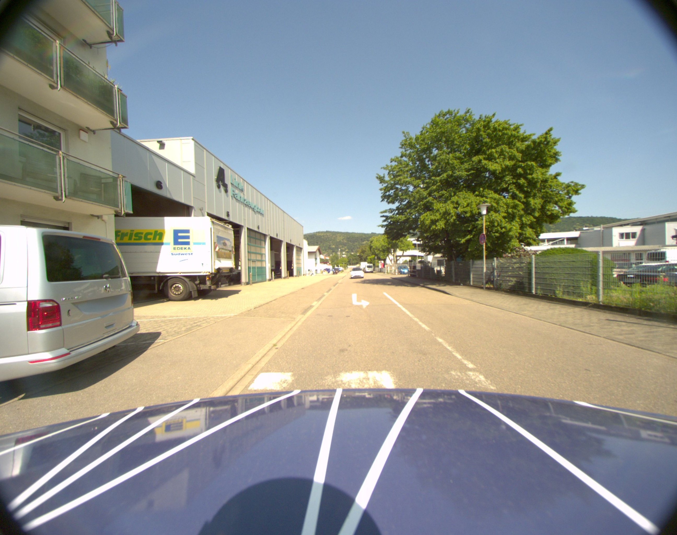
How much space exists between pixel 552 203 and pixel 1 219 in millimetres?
22836

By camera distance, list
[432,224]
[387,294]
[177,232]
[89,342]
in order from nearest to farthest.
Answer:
1. [89,342]
2. [177,232]
3. [387,294]
4. [432,224]

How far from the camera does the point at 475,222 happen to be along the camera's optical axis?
14.8 m

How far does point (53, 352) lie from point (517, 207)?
16672 millimetres

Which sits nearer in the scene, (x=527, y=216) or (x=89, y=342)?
(x=89, y=342)

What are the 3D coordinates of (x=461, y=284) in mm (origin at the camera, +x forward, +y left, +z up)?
(16324, -8361, -998)

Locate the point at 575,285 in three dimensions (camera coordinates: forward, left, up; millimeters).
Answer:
(8356, -8276, -523)

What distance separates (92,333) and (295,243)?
32496 millimetres

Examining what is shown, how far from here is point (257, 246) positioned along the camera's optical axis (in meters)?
22.0

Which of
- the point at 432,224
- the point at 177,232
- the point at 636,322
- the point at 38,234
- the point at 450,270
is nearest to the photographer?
the point at 636,322

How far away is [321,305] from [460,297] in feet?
22.6

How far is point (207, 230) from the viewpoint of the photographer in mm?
10077

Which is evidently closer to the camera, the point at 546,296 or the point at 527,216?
the point at 546,296

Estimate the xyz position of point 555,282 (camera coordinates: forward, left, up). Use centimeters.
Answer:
(861, -783, -45)

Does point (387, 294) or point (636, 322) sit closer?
point (636, 322)

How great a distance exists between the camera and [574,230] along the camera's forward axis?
64337mm

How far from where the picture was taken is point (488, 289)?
44.2 ft

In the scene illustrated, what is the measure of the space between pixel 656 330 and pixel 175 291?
14860 mm

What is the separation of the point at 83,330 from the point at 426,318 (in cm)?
737

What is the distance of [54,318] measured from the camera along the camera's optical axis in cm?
267

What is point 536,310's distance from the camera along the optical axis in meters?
7.94

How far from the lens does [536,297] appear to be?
9520 mm

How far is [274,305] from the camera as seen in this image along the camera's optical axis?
1039 cm
